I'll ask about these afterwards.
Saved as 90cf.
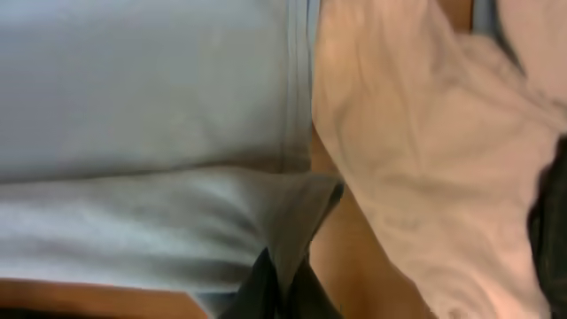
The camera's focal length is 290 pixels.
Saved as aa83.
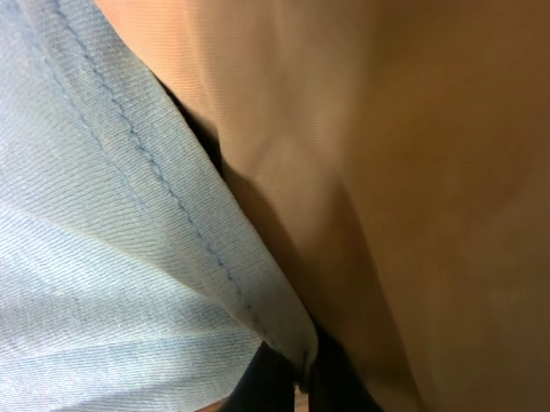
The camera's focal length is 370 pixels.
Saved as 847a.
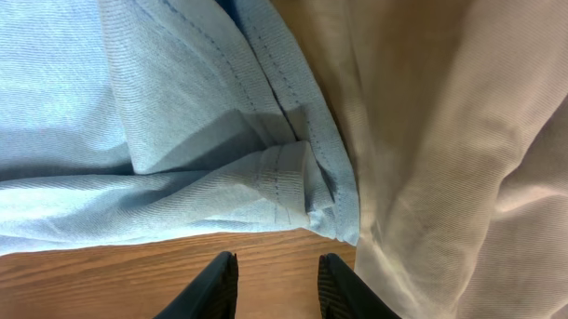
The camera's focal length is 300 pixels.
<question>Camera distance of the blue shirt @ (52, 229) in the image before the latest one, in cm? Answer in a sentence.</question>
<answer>The blue shirt @ (52, 229) in the image before the latest one has a depth from the camera of 10.1 centimeters.</answer>
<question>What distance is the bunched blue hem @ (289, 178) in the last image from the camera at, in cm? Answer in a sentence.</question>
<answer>The camera's distance to the bunched blue hem @ (289, 178) in the last image comes out to 10.6 centimeters.</answer>
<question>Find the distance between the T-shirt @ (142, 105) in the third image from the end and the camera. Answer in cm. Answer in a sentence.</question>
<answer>As far as I can tell, the T-shirt @ (142, 105) in the third image from the end is 30.5 centimeters from the camera.</answer>
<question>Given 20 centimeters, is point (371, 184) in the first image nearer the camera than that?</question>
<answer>no</answer>
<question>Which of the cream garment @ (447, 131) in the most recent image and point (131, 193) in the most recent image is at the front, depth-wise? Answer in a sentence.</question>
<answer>Looking at the cream garment @ (447, 131) in the most recent image and point (131, 193) in the most recent image, the camera sits closer to the cream garment @ (447, 131) in the most recent image.</answer>
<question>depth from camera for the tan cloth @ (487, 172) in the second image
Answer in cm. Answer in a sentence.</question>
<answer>Relative to the camera, the tan cloth @ (487, 172) in the second image sits at a depth of 7.4 centimeters.</answer>
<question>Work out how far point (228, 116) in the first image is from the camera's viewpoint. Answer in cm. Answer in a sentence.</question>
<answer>From the lens, point (228, 116) in the first image is about 30.1 centimeters away.</answer>
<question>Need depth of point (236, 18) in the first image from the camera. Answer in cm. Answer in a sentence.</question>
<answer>The scene depth at point (236, 18) in the first image is 28.9 centimeters.</answer>
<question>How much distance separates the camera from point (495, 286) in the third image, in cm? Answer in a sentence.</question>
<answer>Relative to the camera, point (495, 286) in the third image sits at a depth of 10.6 centimeters.</answer>
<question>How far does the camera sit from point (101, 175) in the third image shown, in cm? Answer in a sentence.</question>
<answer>Looking through the camera, point (101, 175) in the third image shown is about 14.1 centimeters away.</answer>
